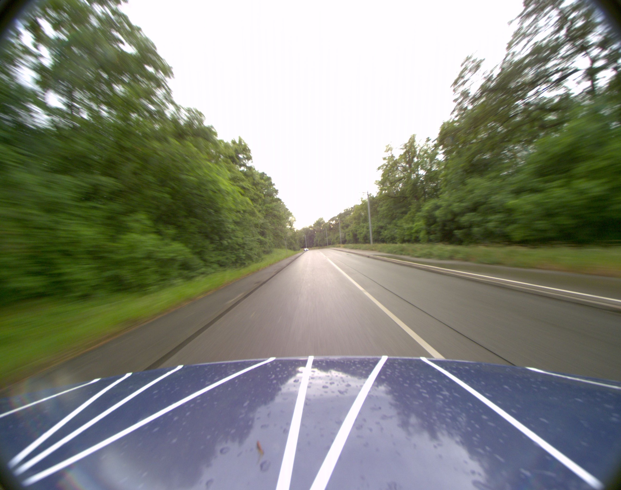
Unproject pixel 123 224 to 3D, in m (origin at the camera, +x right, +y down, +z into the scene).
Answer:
(-6.93, -0.84, 8.03)

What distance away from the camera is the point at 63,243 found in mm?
5826

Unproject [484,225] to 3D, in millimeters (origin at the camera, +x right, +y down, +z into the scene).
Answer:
(10236, -1335, 12950)

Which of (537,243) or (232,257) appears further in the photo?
(232,257)

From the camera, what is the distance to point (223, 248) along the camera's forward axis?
1554 cm

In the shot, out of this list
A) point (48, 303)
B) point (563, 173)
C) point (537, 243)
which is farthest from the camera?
point (537, 243)

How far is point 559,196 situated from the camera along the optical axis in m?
8.61

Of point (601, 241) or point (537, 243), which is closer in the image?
point (601, 241)

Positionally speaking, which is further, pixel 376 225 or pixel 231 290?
pixel 376 225

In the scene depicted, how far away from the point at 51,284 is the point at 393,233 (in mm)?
32771

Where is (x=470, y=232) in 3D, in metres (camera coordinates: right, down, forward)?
(11.28, -1.08, 15.45)

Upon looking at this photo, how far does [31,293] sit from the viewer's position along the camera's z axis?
5075 millimetres

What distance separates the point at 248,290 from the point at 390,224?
2962 centimetres

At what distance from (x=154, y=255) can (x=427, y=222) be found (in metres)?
20.2

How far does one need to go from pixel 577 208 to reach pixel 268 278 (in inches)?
512

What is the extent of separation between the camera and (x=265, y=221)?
34.6 metres

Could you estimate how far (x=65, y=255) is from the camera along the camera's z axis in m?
6.08

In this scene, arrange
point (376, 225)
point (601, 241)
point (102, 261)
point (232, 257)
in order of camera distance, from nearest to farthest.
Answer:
1. point (102, 261)
2. point (601, 241)
3. point (232, 257)
4. point (376, 225)

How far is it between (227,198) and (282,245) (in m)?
48.6

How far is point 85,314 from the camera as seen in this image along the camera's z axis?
18.5ft

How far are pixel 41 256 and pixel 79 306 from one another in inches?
61.7

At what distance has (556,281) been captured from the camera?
25.4ft

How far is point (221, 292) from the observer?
796cm
